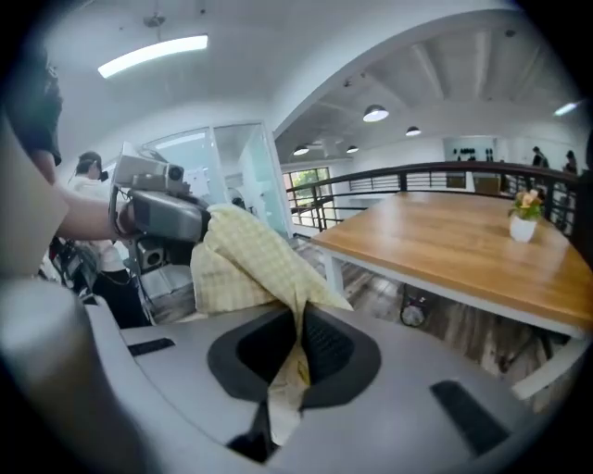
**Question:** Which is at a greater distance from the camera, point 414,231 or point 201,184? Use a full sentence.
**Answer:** Between point 201,184 and point 414,231, the one that lies farther from the camera is point 201,184.

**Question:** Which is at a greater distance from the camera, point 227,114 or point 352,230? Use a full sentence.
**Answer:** Between point 352,230 and point 227,114, the one that lies farther from the camera is point 227,114.

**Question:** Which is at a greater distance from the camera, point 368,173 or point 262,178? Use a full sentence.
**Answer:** Between point 262,178 and point 368,173, the one that lies farther from the camera is point 262,178.

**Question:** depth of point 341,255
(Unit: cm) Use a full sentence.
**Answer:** Measured from the camera, point 341,255 is 46 cm away.

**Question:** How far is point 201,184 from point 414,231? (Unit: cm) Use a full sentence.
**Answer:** Point 201,184 and point 414,231 are 257 cm apart.

